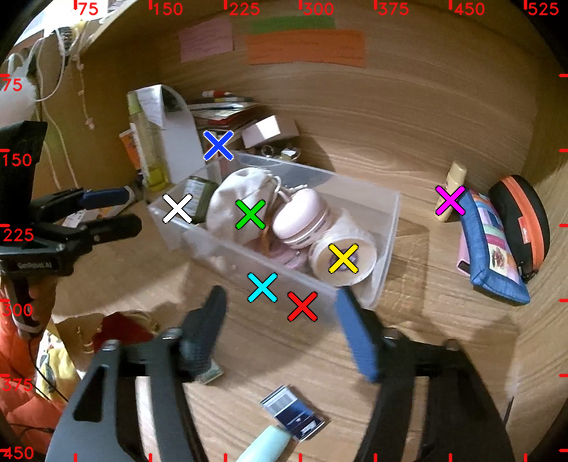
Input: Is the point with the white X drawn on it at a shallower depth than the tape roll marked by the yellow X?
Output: no
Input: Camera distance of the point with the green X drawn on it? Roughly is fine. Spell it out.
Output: twenty centimetres
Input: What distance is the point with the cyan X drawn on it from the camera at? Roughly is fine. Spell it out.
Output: twenty-one centimetres
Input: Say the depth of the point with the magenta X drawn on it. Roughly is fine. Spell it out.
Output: twenty-six centimetres
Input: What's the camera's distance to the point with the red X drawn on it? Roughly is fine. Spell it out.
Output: nineteen centimetres
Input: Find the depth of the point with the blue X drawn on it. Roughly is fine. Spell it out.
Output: thirty-three centimetres
